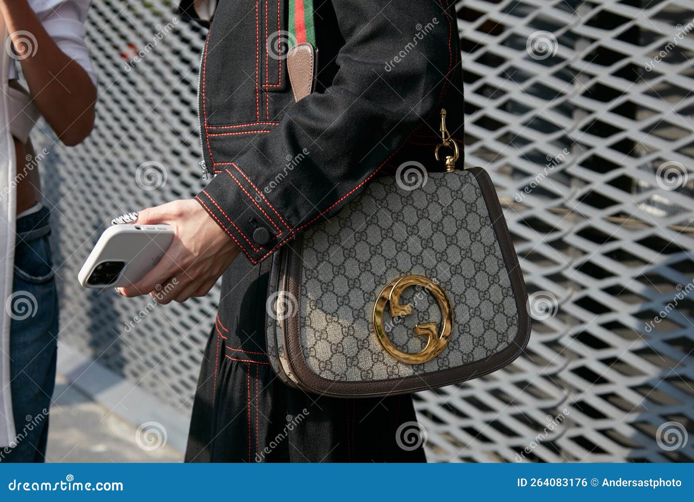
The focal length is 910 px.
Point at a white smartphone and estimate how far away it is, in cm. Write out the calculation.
Pixel: (125, 255)
Endpoints: (79, 280), (173, 228)
Apparent size = √((173 - 79)² + (280 - 228)²) = 107 px
Actual size ≈ 11.3 cm
Depth = focal length · actual size / apparent size = 910 · 11.3 / 107 = 96.1 cm
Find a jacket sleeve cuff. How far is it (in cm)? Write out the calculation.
Pixel: (244, 213)
Endpoints: (214, 178), (276, 249)
Apparent size = √((276 - 214)² + (249 - 178)²) = 94 px
Actual size ≈ 10.2 cm
Depth = focal length · actual size / apparent size = 910 · 10.2 / 94 = 98.7 cm
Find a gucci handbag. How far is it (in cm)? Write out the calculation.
Pixel: (396, 281)
Endpoints: (299, 387), (491, 181)
Apparent size = √((491 - 299)² + (387 - 181)²) = 282 px
Actual size ≈ 31.7 cm
Depth = focal length · actual size / apparent size = 910 · 31.7 / 282 = 102.3 cm
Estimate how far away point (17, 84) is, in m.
1.266
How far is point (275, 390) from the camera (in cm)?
108.2
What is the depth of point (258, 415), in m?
1.081
